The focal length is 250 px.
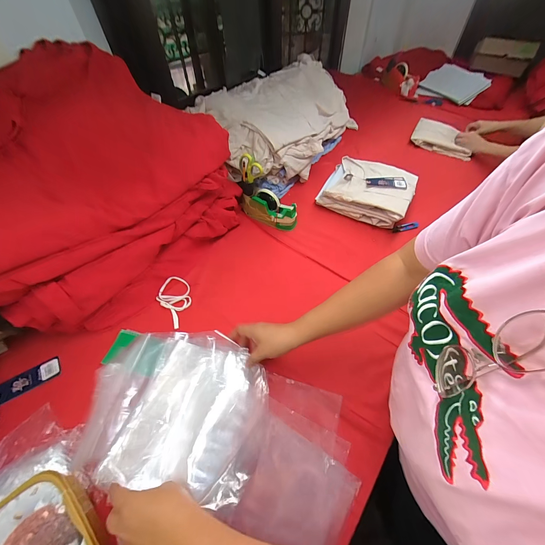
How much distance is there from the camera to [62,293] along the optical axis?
497 millimetres

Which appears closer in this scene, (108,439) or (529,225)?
(529,225)

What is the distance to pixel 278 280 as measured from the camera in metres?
0.733

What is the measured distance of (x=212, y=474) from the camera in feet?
1.332

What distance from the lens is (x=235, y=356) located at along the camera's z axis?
53.1 cm

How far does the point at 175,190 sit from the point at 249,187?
306mm

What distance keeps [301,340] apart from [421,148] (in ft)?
3.642

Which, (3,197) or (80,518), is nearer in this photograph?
(80,518)

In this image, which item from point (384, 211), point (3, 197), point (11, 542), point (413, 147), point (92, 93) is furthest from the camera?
point (413, 147)

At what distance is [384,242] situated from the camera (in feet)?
2.561

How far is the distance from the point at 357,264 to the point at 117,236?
24.41 inches

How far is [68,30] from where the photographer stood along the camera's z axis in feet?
1.990

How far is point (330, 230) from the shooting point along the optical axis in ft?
2.630

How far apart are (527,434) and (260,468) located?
0.407m

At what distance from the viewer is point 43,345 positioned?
1.858 ft

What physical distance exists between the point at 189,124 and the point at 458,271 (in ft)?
1.953

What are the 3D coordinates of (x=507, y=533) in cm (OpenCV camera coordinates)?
(16.4, 18.3, 17.7)

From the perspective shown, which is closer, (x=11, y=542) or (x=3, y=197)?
(x=11, y=542)

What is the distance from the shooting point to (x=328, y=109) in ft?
3.242

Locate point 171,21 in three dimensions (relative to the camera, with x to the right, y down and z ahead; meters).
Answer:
(-0.481, -1.194, 1.203)

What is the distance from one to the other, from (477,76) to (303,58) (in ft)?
3.953

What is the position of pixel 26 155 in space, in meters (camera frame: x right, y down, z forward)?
(-0.485, -0.230, 0.499)

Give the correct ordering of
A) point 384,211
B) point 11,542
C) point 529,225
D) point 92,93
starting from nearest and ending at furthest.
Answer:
point 529,225
point 11,542
point 92,93
point 384,211
